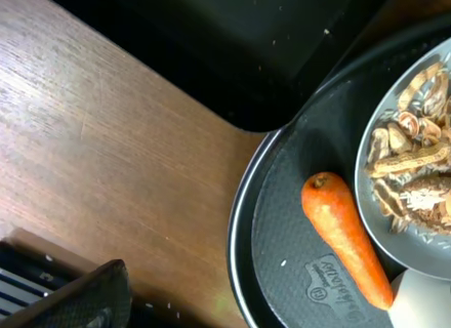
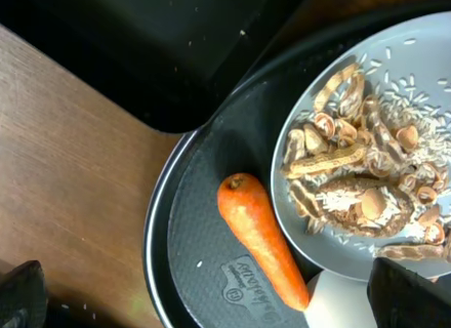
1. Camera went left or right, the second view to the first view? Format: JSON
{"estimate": "left"}
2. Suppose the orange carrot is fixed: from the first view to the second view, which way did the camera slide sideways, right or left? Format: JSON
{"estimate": "right"}
